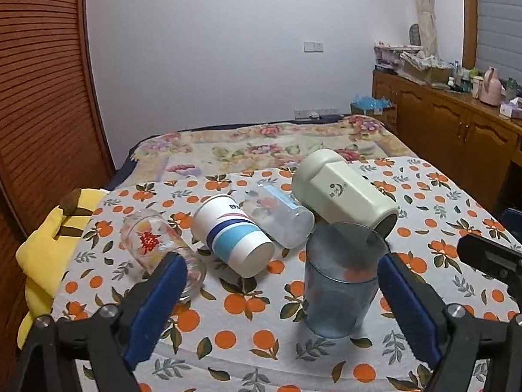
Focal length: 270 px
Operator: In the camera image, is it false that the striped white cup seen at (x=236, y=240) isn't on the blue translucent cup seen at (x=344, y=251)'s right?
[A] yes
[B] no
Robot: B
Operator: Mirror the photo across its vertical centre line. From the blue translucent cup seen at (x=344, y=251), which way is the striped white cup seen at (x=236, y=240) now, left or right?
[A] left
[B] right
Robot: B
